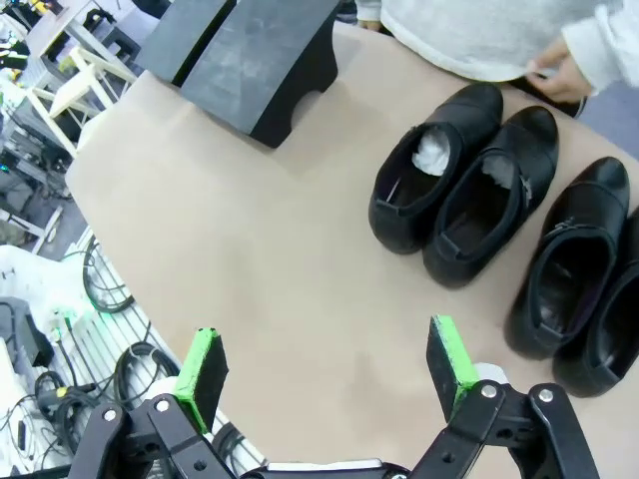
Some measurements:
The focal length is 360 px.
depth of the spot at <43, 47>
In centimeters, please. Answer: roughly 131.0 centimeters
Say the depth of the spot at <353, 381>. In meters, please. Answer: roughly 0.382 meters
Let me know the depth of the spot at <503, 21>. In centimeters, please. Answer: roughly 35.1 centimeters
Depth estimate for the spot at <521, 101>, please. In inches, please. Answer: roughly 16.6 inches
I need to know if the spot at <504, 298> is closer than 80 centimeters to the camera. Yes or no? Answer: yes
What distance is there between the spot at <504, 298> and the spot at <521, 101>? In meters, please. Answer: roughly 0.279 meters
